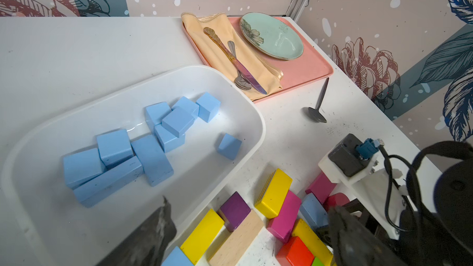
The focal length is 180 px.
1. Scanning the photo from the right edge inward, does the blue cube at pixel (102, 186) show up later than the yellow block at pixel (271, 198)?
yes
2. Moving a pointer rightward across the image, is the blue cube at pixel (102, 186) reached after the pink block at pixel (280, 225)?
no
